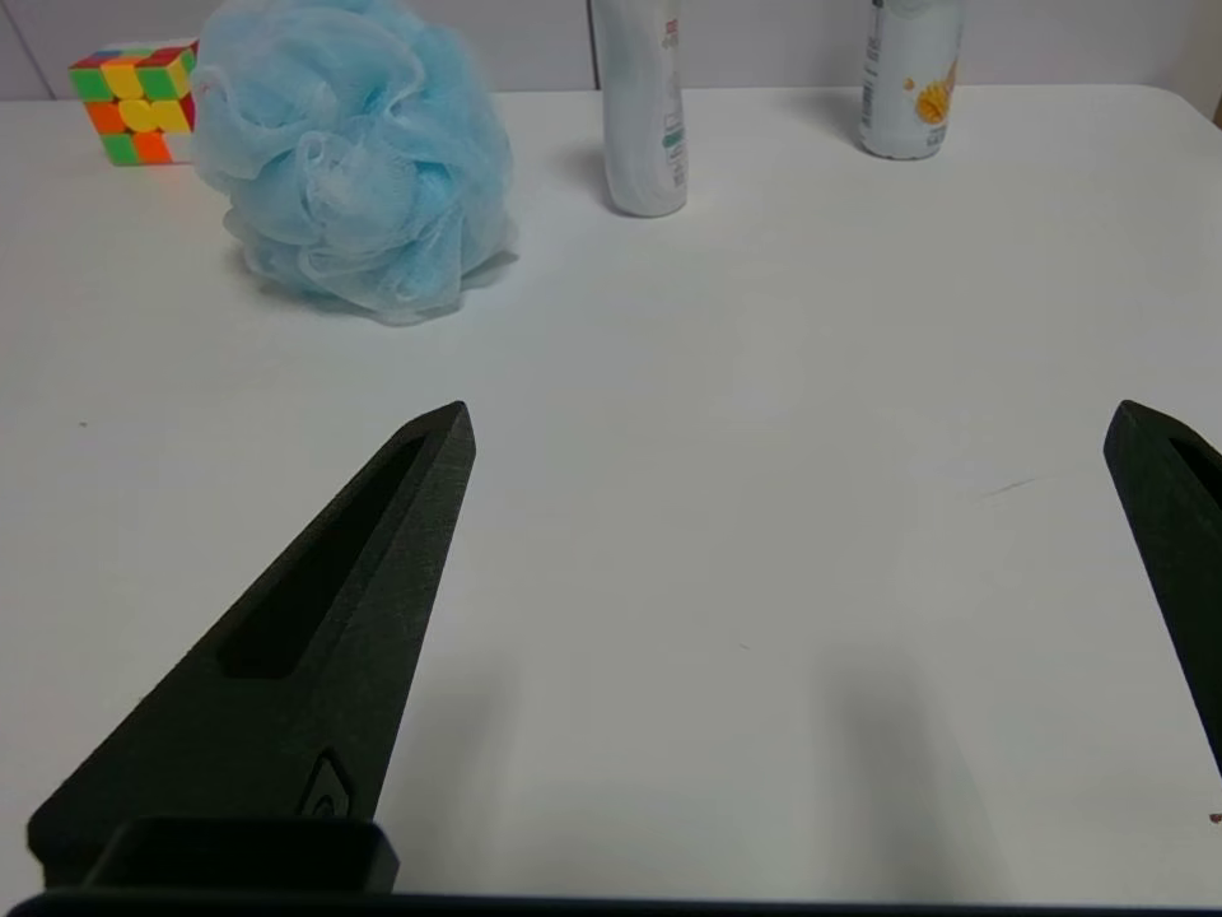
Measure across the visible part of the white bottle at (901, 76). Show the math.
Real span ~ 4.9 cm
Endpoints: (865, 72), (954, 82)
Span in pixels = sqrt((954 - 865)**2 + (82 - 72)**2) = 90 px
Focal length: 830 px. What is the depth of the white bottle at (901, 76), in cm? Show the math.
Depth = focal length * real span / span in pixels = 830 * 4.9 / 90 = 45.2 cm
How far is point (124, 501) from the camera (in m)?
0.278
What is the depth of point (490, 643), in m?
0.231
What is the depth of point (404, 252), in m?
0.341
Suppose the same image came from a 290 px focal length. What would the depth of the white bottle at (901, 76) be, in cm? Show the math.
Depth = focal length * real span / span in pixels = 290 * 4.9 / 90 = 15.8 cm
